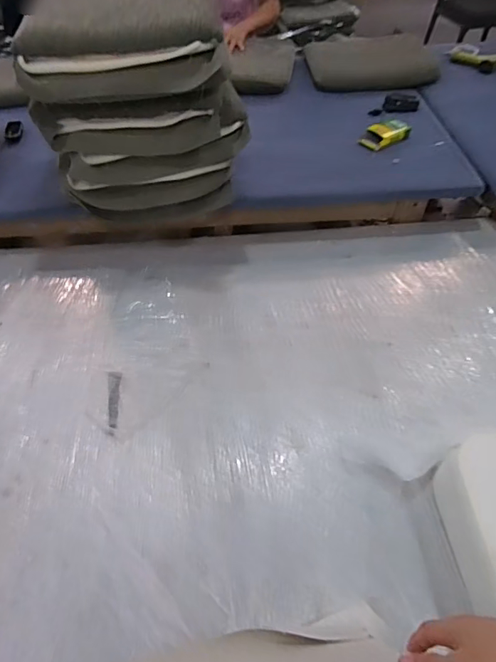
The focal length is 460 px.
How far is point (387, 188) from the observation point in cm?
137.5

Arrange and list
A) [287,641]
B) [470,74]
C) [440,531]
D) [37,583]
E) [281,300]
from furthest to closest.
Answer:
[470,74], [281,300], [440,531], [37,583], [287,641]

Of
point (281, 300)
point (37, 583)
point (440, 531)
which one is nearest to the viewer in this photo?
point (37, 583)

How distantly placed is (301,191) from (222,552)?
1047 mm

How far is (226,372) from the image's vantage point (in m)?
1.032

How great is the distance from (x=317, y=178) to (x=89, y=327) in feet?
2.661

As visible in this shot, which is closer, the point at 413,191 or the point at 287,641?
the point at 287,641

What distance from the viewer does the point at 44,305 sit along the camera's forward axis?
1.163 meters

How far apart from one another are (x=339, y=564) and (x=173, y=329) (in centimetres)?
61.7

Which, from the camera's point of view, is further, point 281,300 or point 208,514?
point 281,300

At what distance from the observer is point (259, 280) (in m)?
1.224

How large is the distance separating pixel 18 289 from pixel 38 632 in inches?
32.41

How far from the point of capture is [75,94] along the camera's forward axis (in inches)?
37.73

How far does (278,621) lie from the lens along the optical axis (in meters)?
0.727

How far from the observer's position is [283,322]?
1132 mm

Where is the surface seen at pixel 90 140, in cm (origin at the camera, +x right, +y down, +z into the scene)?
(-36.4, -43.6, 101.7)

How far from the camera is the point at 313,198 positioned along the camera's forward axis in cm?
143.5

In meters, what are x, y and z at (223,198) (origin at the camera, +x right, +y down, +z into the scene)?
(-0.067, -0.345, 1.185)

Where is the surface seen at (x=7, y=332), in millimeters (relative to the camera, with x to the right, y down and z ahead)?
(-617, 2, 1113)

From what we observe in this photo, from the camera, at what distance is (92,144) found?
1022 millimetres

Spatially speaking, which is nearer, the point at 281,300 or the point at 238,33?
the point at 281,300

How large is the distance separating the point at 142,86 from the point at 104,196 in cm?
27.4

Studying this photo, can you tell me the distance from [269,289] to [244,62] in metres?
1.011
